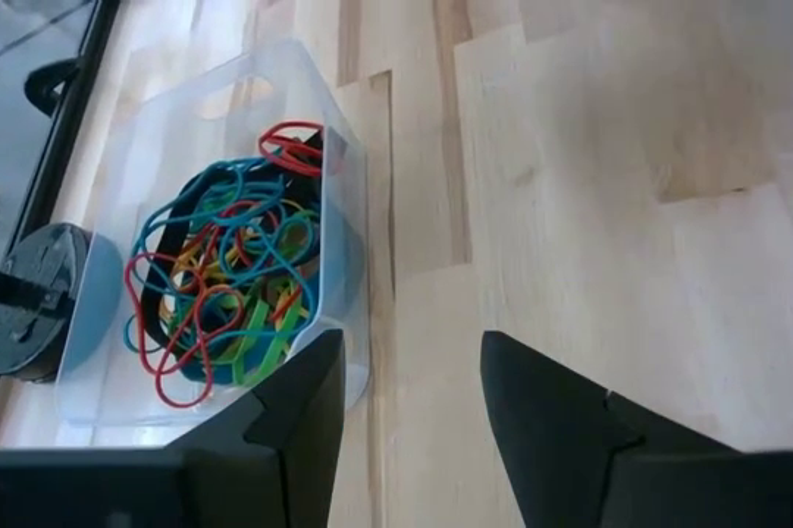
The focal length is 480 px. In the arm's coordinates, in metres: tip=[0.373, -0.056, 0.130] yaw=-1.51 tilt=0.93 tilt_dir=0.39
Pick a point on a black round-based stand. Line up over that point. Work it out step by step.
Black round-based stand: at (30, 291)
Where the gripper would land: (506, 439)
Offset right in the picture ≈ -0.339 m
Offset up in the picture ≈ 0.127 m
Picture right, in the arm's axes = (cos(yaw), sin(yaw)) = (cos(-1.51), sin(-1.51)) = (0.061, -0.998)
Picture up, in the arm's axes = (-sin(yaw), cos(yaw)) = (0.998, 0.061)
Move = offset right * picture right + offset up * picture up = -0.339 * (0.061, -0.998) + 0.127 * (0.998, 0.061) = (0.106, 0.346) m
Goal = tip + move = (0.373, -0.056) + (0.106, 0.346) = (0.479, 0.290) m
Distance to move = sqrt(0.106^2 + 0.346^2) = 0.362 m
Lined up before moving (within 0.02 m)? 0.362 >= 0.02, so no
